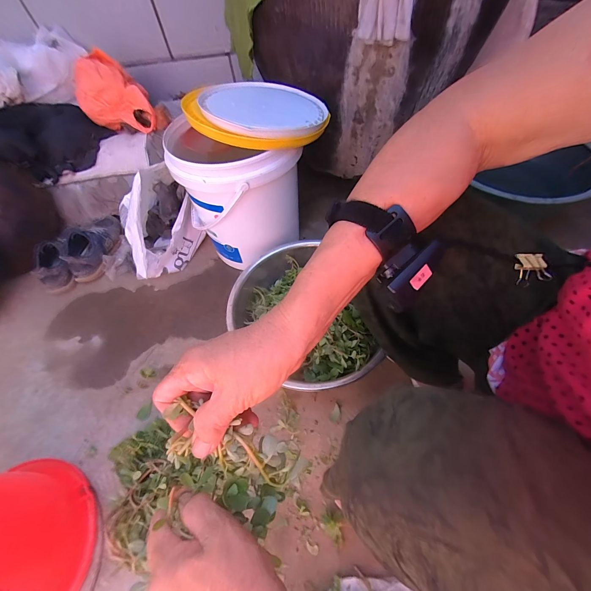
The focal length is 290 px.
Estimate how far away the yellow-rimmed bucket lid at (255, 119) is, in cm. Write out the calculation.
Edges: (184, 116), (330, 116)
True size parallel to the image plane: about 30.2 cm
Apparent size = 330 - 184 = 146 px
Distance from the camera = focal length * true size / apparent size = 290 * 30.2 / 146 = 60.0 cm
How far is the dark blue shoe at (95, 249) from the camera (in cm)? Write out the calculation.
Edges: (92, 222), (92, 280)
True size parallel to the image plane: about 17.3 cm
Apparent size = 280 - 222 = 58 px
Distance from the camera = focal length * true size / apparent size = 290 * 17.3 / 58 = 86.5 cm
